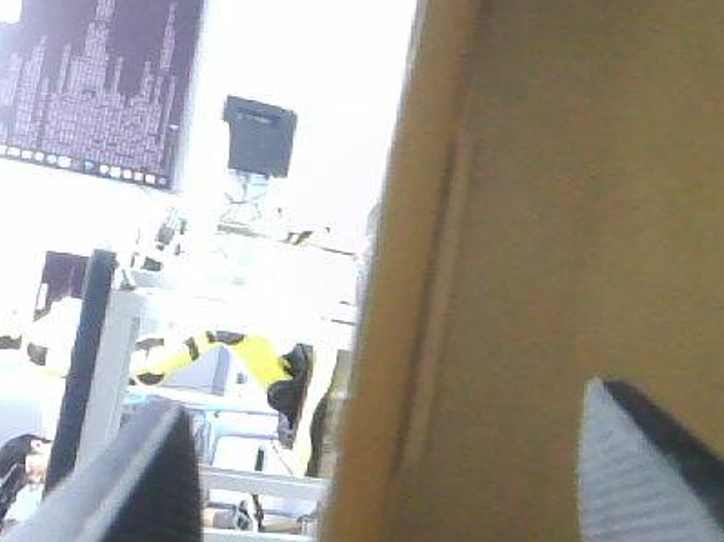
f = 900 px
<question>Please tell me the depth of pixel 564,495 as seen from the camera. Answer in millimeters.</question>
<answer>around 176 mm</answer>
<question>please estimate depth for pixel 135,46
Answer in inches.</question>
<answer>around 137.1 in</answer>
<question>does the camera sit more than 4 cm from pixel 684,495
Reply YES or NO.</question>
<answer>YES</answer>
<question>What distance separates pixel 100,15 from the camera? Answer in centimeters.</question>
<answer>around 343.7 cm</answer>
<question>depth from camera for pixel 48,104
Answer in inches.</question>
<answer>around 137.1 in</answer>
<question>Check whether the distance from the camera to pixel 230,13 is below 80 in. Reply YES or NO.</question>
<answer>NO</answer>
